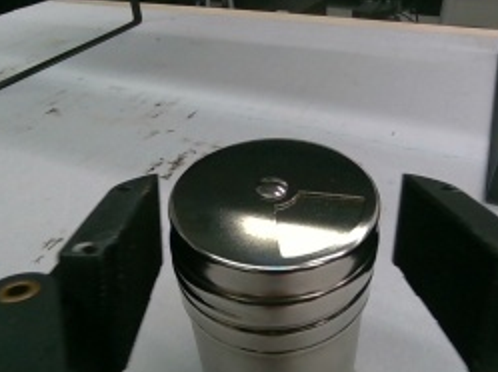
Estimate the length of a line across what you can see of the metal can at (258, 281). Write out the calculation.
True size ≈ 3.0 cm
Edges: (179, 281), (369, 281)
Size in the image = 369 - 179 = 190 px
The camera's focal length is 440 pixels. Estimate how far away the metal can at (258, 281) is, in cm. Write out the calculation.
Distance from the camera = focal length · true size / size in the image = 440 · 3.0 / 190 = 6.9 cm
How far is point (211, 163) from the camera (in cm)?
8.0
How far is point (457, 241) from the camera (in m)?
0.08
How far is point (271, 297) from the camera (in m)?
0.06
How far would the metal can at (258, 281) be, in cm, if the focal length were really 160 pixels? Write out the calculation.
Distance from the camera = focal length · true size / size in the image = 160 · 3.0 / 190 = 2.5 cm
